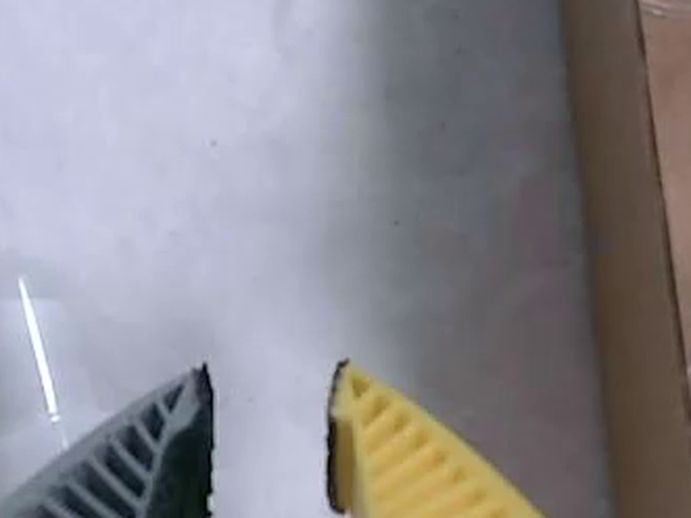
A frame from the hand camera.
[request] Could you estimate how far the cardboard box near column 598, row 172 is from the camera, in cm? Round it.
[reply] 15 cm.
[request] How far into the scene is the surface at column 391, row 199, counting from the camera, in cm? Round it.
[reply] 17 cm.
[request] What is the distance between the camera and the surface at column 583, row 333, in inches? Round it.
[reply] 6 in.
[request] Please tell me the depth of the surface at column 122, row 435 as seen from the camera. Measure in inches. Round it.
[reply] 4 in.
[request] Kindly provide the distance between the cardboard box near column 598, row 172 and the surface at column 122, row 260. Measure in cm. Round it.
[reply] 8 cm.
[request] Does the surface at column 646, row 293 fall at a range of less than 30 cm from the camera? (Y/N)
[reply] Y.
